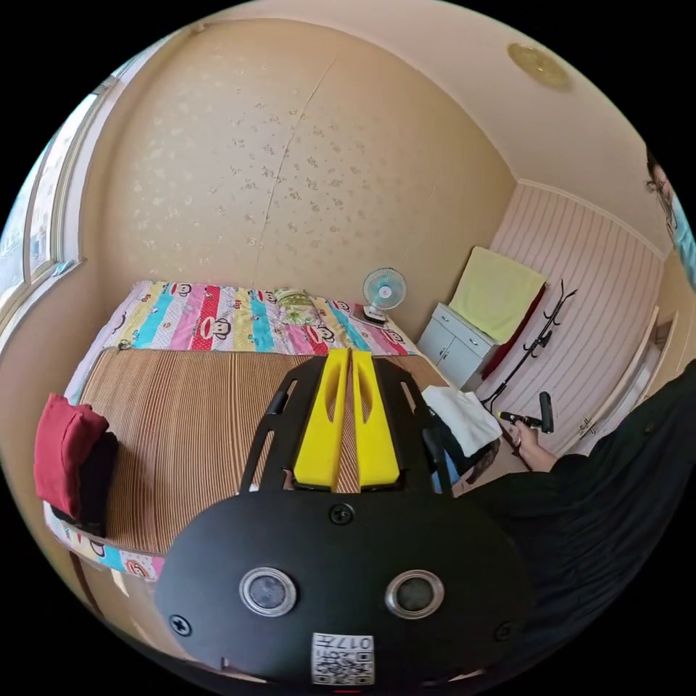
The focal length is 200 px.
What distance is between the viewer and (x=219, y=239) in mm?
1135

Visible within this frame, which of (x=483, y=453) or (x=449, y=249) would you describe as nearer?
(x=483, y=453)

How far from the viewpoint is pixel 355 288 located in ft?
6.165

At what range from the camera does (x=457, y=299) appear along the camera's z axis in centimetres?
236.6

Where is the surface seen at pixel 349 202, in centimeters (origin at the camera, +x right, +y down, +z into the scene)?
(-1.3, -120.2, 134.6)

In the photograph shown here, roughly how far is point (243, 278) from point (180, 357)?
35.58 inches

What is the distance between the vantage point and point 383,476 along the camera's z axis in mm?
62

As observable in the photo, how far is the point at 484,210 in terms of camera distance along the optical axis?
71.05 inches

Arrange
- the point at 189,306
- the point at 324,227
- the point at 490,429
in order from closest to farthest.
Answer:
the point at 490,429
the point at 189,306
the point at 324,227

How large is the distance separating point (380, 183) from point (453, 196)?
90.1cm

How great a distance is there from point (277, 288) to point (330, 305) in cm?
48.1

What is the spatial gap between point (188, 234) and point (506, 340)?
3.077 m

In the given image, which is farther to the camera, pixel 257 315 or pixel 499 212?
pixel 499 212

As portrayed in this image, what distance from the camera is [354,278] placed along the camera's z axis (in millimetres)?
1812

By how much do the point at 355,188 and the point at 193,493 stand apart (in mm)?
1969

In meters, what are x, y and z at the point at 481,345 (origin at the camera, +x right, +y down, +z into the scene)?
(1.430, -0.109, 1.974)

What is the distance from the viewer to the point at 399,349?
60.28 inches

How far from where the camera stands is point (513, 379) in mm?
2016

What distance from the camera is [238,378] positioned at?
79.1 cm

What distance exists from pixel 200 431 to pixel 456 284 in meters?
2.911

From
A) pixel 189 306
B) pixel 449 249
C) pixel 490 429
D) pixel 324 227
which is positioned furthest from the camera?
pixel 449 249

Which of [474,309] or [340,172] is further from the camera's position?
[474,309]

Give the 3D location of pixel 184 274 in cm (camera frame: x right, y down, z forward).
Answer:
(-123.9, -60.2, 114.5)
